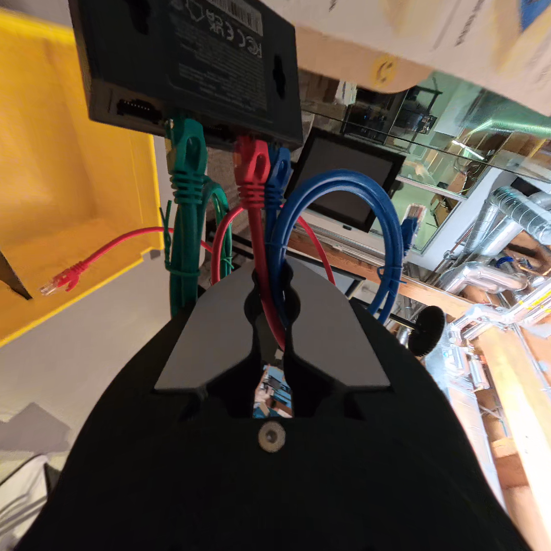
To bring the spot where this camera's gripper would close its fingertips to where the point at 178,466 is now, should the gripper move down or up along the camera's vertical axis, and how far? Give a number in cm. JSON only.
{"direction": "down", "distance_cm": 4.5}

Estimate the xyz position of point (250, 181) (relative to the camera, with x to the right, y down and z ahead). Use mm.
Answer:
(-12, -44, 107)

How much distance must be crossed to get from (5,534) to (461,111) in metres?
7.32

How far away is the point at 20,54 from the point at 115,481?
0.34m

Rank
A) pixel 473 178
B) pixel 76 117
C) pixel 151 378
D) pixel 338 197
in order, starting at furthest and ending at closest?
pixel 473 178
pixel 338 197
pixel 76 117
pixel 151 378

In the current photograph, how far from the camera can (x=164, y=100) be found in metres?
0.08

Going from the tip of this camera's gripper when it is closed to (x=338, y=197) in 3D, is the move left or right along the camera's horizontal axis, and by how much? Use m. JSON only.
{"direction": "right", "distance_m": 0.207}

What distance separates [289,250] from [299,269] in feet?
2.10

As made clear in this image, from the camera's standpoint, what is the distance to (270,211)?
0.12 meters

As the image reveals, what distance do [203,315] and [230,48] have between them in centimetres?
10.6

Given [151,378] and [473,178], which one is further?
[473,178]

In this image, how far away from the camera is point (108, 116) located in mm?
82

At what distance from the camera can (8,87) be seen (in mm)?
204

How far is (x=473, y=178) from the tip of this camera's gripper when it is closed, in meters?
4.33

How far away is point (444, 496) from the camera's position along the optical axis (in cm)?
4.2

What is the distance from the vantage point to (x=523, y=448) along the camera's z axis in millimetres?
1701

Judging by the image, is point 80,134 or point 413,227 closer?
point 413,227

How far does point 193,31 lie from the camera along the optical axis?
0.08 m

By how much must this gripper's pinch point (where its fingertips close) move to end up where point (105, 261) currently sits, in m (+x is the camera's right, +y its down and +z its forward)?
(-0.200, -0.009, 0.129)

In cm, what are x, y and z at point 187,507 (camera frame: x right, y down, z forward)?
(-1.6, 4.1, 4.1)

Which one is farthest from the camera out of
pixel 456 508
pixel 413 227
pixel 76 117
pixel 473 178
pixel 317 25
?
pixel 473 178

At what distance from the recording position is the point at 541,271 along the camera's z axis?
9.169 ft

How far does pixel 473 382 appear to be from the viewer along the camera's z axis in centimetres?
227.4

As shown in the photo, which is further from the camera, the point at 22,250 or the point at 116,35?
the point at 22,250

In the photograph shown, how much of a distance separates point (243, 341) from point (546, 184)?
3013mm

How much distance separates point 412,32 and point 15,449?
0.75 meters

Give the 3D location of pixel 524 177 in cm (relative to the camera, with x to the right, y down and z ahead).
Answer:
(229.3, -90.5, 212.9)
